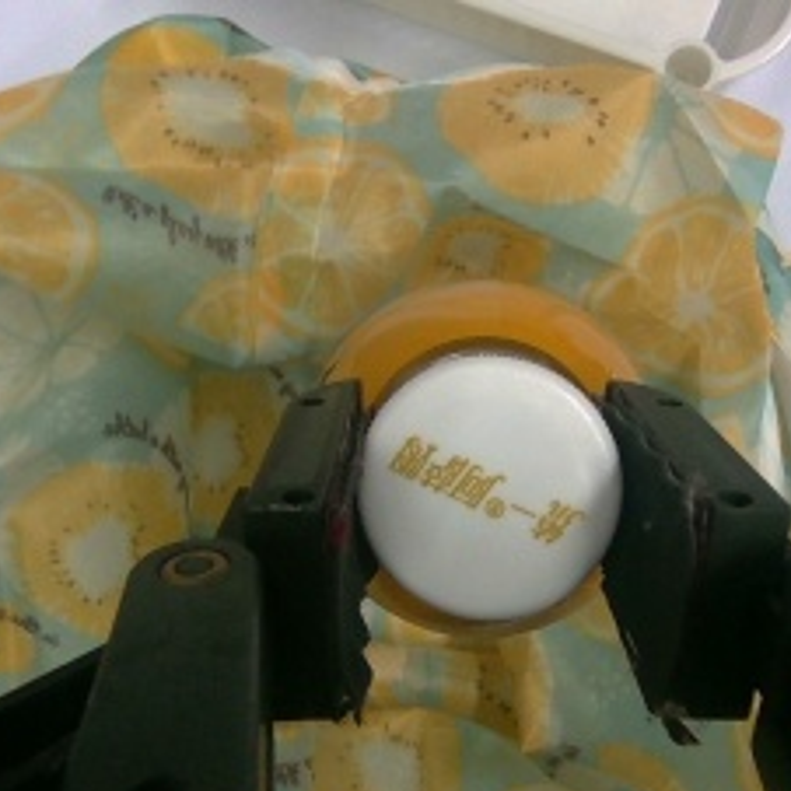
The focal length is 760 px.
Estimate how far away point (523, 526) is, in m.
0.092
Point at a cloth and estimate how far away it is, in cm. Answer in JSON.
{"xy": [75, 271], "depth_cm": 15.9}
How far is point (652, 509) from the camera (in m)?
0.084
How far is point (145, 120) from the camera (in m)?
0.173
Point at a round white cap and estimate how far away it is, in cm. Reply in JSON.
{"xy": [491, 488], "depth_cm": 9.1}
